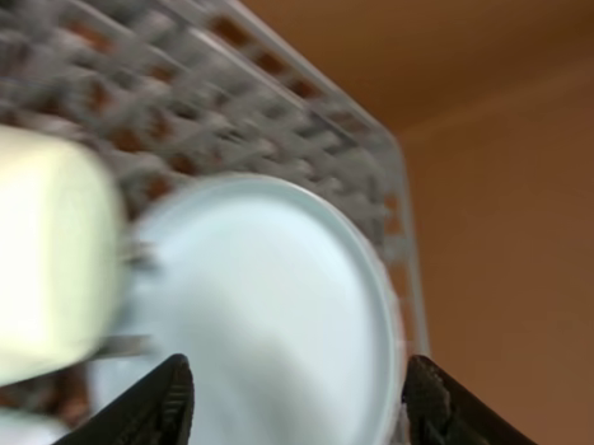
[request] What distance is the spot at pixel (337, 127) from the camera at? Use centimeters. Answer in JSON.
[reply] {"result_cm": 49}
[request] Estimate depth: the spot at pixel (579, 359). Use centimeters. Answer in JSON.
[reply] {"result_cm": 51}
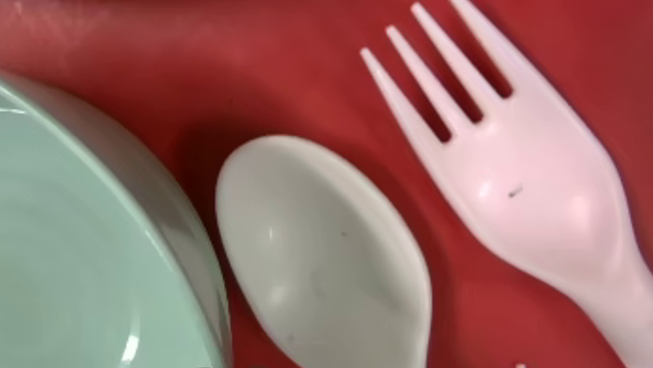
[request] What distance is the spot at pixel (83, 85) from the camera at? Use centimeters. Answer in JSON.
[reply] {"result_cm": 12}
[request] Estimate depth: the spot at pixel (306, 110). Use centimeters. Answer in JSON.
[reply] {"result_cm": 12}
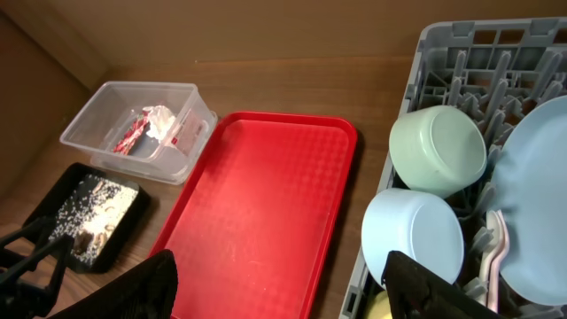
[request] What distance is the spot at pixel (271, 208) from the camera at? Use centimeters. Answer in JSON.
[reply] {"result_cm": 48}
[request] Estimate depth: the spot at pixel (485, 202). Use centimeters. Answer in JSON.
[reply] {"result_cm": 33}
